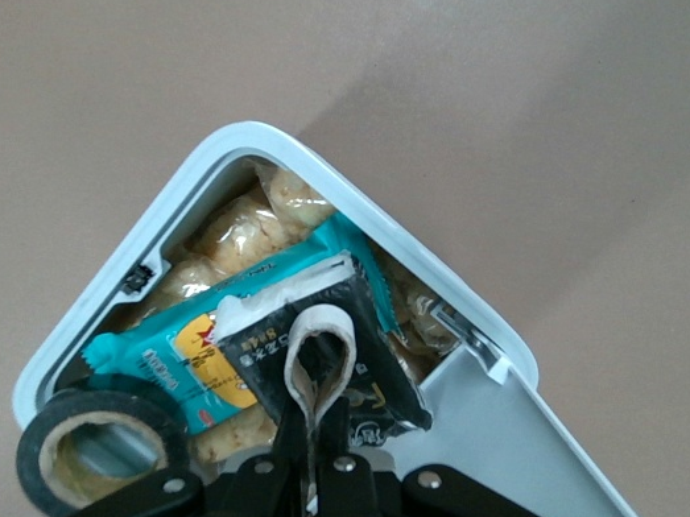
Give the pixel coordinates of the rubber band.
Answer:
(322, 362)

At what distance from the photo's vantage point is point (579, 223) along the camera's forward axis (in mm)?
289

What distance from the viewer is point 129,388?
19.1 cm

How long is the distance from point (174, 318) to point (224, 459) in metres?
0.067

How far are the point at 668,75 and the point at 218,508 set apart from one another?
0.303 m

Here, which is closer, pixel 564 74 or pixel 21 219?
pixel 564 74

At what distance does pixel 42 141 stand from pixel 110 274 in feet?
0.532

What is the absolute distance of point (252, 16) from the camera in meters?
0.276

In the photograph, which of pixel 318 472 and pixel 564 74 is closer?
pixel 318 472

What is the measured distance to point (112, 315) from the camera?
0.647 ft

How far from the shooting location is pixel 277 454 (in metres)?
0.125

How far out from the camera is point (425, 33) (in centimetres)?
27.3

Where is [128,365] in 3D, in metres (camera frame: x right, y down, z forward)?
(-0.081, 0.040, 0.194)

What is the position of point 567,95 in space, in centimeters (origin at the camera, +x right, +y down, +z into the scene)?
(12.3, -9.0, 27.6)

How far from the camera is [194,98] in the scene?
0.936ft

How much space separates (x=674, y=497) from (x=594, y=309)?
0.133 m

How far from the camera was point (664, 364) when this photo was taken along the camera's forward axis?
0.989ft

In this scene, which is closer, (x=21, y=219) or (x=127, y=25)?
(x=127, y=25)
